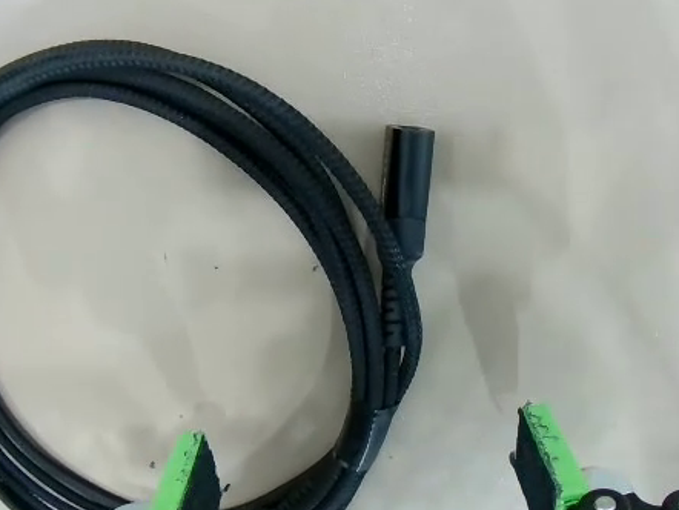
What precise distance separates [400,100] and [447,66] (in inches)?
0.60

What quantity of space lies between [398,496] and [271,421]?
5.0 cm

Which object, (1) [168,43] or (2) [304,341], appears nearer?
(1) [168,43]

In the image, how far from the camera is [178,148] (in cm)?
14.3

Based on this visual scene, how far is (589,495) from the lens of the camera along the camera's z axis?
92mm

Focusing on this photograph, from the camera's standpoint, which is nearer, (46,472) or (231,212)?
(231,212)

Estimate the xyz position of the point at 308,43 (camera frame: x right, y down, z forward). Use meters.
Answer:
(-0.009, -0.054, 0.135)

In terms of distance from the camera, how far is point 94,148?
14.4cm

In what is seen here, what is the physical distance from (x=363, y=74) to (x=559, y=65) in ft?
0.170

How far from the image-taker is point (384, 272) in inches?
5.51

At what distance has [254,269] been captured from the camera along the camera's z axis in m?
0.151

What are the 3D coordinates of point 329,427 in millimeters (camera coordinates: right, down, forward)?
(-3, 53, 164)

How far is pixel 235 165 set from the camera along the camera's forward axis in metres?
0.144

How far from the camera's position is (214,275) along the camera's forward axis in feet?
0.501

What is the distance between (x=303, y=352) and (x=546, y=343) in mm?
71

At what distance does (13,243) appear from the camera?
154 millimetres

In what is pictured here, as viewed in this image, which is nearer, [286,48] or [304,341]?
[286,48]

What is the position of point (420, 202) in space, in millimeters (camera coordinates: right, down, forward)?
(20, -13, 134)

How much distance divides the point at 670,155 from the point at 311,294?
0.361 feet

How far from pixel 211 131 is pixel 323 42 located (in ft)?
0.118

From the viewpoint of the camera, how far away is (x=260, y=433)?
16.6 centimetres
